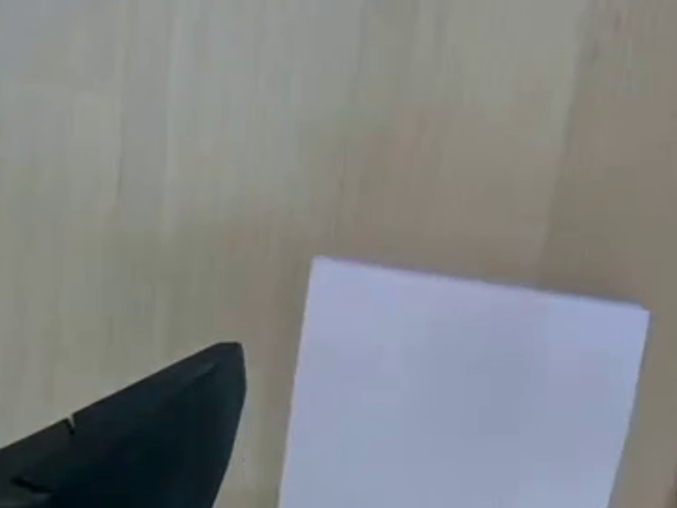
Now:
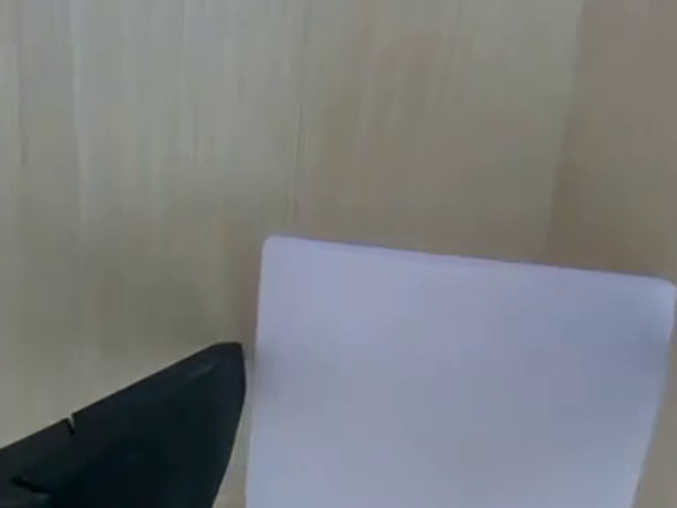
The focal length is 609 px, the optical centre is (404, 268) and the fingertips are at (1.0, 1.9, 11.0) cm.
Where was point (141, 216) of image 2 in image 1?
[210, 235]
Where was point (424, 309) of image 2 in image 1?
[441, 322]
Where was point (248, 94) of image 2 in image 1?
[303, 142]
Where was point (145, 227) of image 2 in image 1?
[212, 245]
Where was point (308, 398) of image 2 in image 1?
[341, 394]
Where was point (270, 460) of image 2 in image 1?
[304, 452]
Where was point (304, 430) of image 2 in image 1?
[336, 422]
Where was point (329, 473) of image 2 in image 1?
[354, 462]
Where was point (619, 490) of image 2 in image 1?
[597, 490]
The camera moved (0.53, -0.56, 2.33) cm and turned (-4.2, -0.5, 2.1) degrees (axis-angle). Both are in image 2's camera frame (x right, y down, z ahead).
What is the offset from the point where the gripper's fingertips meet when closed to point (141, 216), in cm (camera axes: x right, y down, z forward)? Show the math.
Match in image 1: (210, 235)
Lens distortion: small
Without the rotation = (210, 235) rotated by (4.2, 0.5, -2.1) degrees = (213, 197)
Parallax in x = 213 - 141 = 72 px
Pixels from centre = 213 - 404 = -191 px
Depth = (focal length * move right - pixels from centre * move ahead) / parallax = (609 * 0.53 - (-191) * 2.33) / 72 = (322.77 - (-445.03)) / 72 = 767.8 / 72 = 10.7 cm
Right of the camera = (x - centre x) * depth / focal length = (141 - 404) * 10.7 / 609 = -4.6 cm
Down from the camera = (y - centre y) * depth / focal length = (216 - 268) * 10.7 / 609 = -0.9 cm
Offset = (right, down, depth) - fingertips = (-4.6, -0.9, 10.7) - (1.0, 1.9, 11.0) = (-5.6, -2.8, -0.3) cm
If I closed now, would that point be between the fingertips? no
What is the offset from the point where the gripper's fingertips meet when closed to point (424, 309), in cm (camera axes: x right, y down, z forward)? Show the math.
Match in image 1: (441, 322)
Lens distortion: small
Without the rotation = (441, 322) rotated by (4.2, 0.5, -2.1) degrees = (447, 276)
Parallax in y = 276 - 309 = -33 px
Pixels from centre = 276 - 268 = 8 px
Depth = (focal length * move down - pixels from centre * move ahead) / parallax = (609 * (-0.56) - 8 * 2.33) / (-33) = (-341.04 - 18.64) / (-33) = -359.68 / (-33) = 10.9 cm
Right of the camera = (x - centre x) * depth / focal length = (424 - 404) * 10.9 / 609 = 0.4 cm
Down from the camera = (y - centre y) * depth / focal length = (309 - 268) * 10.9 / 609 = 0.7 cm
Offset = (right, down, depth) - fingertips = (0.4, 0.7, 10.9) - (1.0, 1.9, 11.0) = (-0.6, -1.2, -0.1) cm
If I closed now, would that point be between the fingertips? maybe
